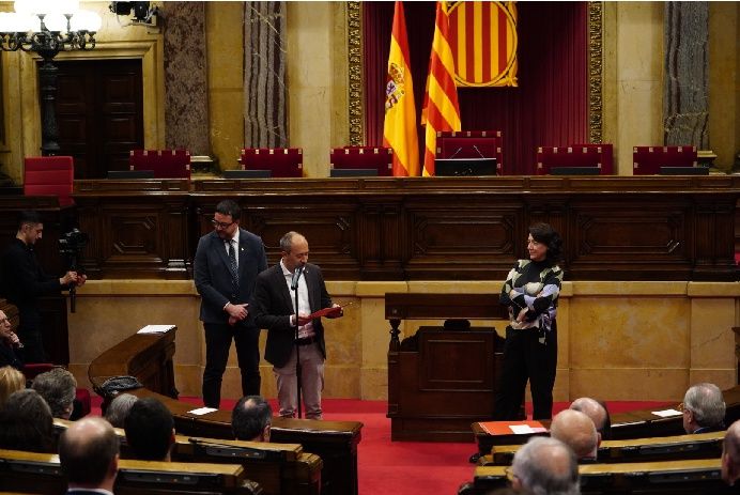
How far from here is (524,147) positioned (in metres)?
12.5

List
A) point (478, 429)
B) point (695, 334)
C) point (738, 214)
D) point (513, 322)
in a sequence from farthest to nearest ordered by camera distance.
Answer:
point (738, 214)
point (695, 334)
point (513, 322)
point (478, 429)

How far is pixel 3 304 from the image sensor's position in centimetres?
711

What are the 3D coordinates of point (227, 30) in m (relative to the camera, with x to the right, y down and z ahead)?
(-1.49, -2.26, 11.83)

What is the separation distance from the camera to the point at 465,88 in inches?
494

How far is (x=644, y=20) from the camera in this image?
11500mm

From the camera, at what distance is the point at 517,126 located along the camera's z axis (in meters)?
12.6

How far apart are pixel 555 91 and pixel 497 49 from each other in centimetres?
77

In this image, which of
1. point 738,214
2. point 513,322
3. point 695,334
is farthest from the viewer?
point 738,214

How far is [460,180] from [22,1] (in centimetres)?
461

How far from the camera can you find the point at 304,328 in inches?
247

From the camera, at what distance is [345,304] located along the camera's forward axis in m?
7.80

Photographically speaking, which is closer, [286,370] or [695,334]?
[286,370]

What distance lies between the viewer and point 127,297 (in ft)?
26.7

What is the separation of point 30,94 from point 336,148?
3681mm

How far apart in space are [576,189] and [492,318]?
1.50 m

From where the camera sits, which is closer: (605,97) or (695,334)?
(695,334)

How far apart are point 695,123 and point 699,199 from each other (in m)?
3.83

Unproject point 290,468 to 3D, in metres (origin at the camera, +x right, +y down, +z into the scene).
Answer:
(-0.31, 0.86, 4.40)

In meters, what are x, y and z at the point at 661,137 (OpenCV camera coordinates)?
(2.95, -1.11, 11.47)

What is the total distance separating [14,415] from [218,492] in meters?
0.91

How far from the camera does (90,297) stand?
321 inches
